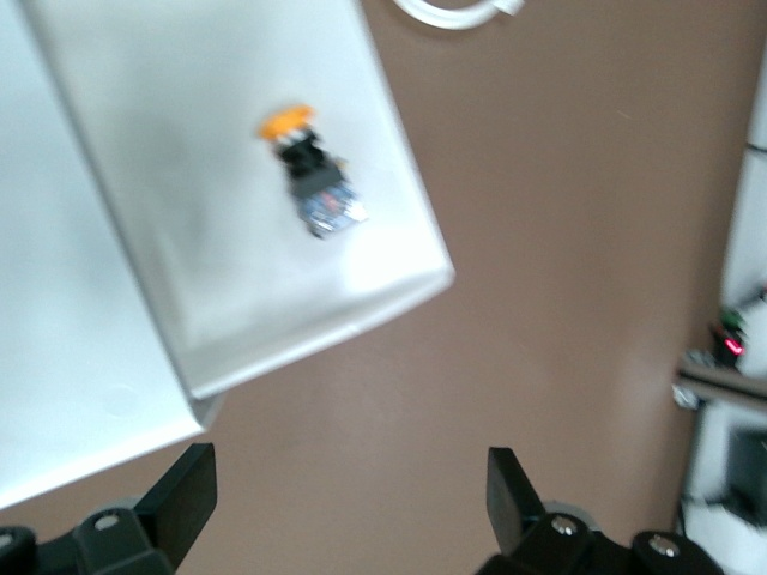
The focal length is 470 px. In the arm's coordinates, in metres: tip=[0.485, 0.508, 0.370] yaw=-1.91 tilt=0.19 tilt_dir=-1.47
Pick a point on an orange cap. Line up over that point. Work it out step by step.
Orange cap: pixel (294, 119)
Where the gripper would land: (317, 330)
Error right in the image ≈ -0.020 m
Error up in the image ≈ 0.166 m
Image right, in the arm's axes = (cos(yaw), sin(yaw)) = (cos(-1.91), sin(-1.91)) = (-0.333, -0.943)
Image up, in the arm's axes = (-sin(yaw), cos(yaw)) = (0.943, -0.333)
Move = error right × image right + error up × image up = -0.020 × (-0.333, -0.943) + 0.166 × (0.943, -0.333) = (0.163, -0.036) m
Target = tip + move = (0.485, 0.508) + (0.163, -0.036) = (0.648, 0.472) m
Distance to move = √(0.163² + (-0.036)²) = 0.167 m
Lined up before moving (within 0.02 m)? 0.167 ≥ 0.02, so no
